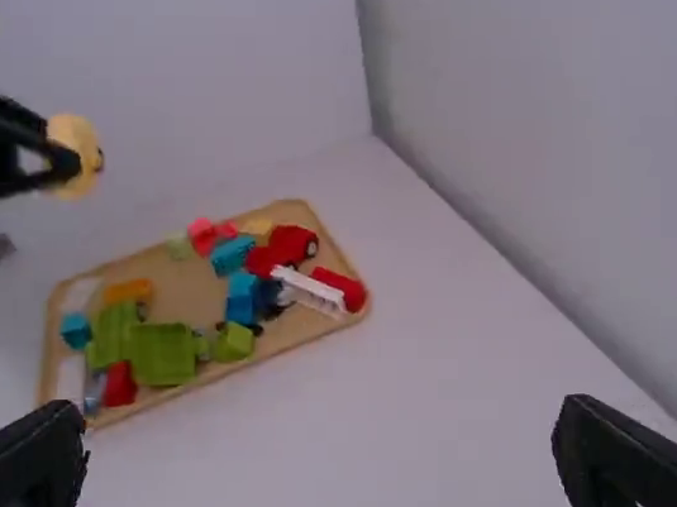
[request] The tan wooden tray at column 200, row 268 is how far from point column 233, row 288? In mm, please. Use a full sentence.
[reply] The Euclidean distance from point column 233, row 288 to the tan wooden tray at column 200, row 268 measures 99mm.
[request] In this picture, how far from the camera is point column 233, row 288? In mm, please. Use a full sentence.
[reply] In this image, the depth of point column 233, row 288 is roughly 587mm.
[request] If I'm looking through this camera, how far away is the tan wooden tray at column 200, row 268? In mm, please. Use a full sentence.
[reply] From where the picture was taken, the tan wooden tray at column 200, row 268 is about 662mm away.
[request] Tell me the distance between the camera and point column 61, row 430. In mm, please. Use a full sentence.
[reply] Relative to the camera, point column 61, row 430 sits at a depth of 86mm.
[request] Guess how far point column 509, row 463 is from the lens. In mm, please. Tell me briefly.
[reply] Point column 509, row 463 appears at a camera distance of 418mm.
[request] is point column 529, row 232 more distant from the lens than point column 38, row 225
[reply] nope
